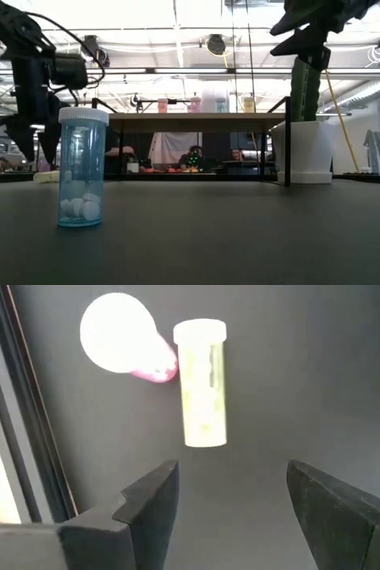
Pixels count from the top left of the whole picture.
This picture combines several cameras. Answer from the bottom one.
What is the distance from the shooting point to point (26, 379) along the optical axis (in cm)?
15.6

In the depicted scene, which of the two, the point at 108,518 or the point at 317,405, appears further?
the point at 317,405

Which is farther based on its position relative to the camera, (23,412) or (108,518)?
(23,412)

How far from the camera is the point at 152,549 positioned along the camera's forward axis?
0.075 meters

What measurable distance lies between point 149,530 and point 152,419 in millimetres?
88

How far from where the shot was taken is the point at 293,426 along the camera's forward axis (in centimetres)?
14.2

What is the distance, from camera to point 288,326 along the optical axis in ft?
0.458

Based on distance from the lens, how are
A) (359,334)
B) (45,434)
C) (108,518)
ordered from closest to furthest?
(108,518) < (359,334) < (45,434)

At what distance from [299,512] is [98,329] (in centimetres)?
9.6

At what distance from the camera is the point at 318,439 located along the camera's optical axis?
0.140 m

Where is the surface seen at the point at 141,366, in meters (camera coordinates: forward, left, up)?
(0.097, 0.018, 0.022)

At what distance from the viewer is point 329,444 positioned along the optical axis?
139 millimetres

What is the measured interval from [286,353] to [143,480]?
106mm

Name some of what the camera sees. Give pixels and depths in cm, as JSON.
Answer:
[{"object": "yellow-olive bottle", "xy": [203, 383], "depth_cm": 13.5}, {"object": "upright pink bottle", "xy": [123, 347], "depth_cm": 9.0}]

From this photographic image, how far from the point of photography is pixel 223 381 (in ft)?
0.448

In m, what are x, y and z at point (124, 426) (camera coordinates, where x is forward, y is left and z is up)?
(0.156, 0.038, 0.001)

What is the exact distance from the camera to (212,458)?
149 mm

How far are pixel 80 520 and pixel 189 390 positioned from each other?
0.286 ft
